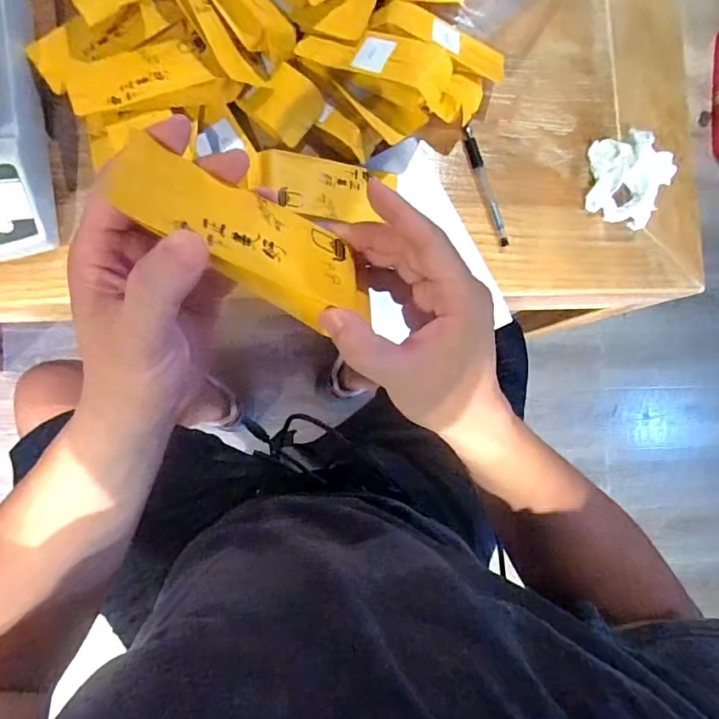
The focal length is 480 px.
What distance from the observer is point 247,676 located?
8.60 inches

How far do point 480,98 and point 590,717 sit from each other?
0.508 m

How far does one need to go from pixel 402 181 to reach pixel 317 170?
0.289 ft

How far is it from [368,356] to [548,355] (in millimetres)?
1178

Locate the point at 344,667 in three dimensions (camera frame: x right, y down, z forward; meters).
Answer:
(-0.007, 0.144, 0.220)

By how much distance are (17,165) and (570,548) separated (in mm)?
504

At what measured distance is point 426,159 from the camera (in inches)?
19.30

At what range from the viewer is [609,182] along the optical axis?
0.504 m

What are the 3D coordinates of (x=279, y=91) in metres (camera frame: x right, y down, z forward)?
(-0.072, -0.242, 0.443)

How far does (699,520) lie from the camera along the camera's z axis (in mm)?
1477

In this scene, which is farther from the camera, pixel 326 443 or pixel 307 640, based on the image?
pixel 326 443

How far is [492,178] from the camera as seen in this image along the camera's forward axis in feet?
1.638

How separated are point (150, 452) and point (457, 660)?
0.200m

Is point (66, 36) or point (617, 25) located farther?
point (617, 25)

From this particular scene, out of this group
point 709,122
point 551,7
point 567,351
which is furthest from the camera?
point 709,122

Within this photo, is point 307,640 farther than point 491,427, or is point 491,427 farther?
point 491,427

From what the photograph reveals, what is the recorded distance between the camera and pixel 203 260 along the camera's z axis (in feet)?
0.675

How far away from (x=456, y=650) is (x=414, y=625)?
0.029 meters

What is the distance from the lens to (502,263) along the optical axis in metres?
0.494

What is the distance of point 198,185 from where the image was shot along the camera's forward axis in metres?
0.229

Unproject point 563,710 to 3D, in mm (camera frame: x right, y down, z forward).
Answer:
(86, 149, 198)

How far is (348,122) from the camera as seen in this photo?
1.511 feet

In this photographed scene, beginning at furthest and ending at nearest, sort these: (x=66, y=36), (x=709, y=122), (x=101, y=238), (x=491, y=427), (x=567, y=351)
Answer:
(x=709, y=122)
(x=567, y=351)
(x=66, y=36)
(x=491, y=427)
(x=101, y=238)
